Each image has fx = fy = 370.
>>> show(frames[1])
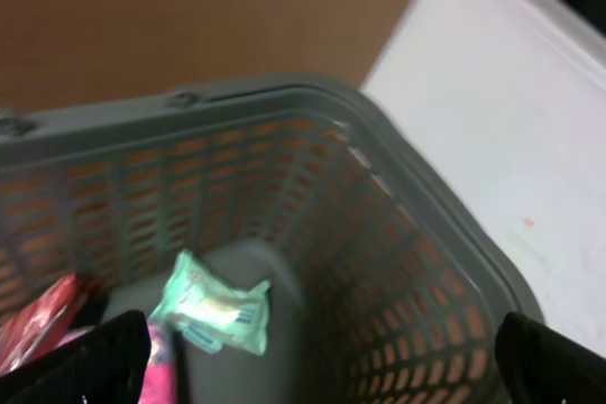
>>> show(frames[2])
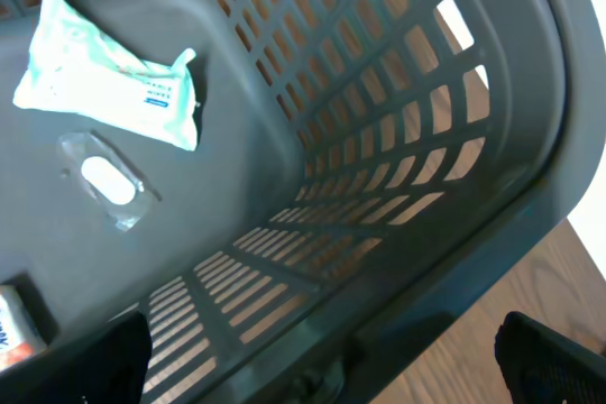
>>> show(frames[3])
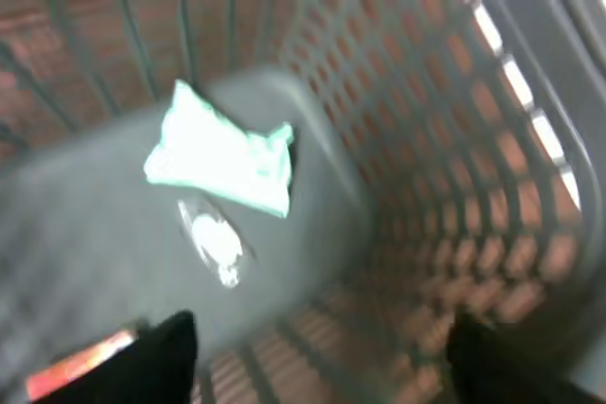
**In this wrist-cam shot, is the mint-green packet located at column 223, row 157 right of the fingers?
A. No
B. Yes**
A

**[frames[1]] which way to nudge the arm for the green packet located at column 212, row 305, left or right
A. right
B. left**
B

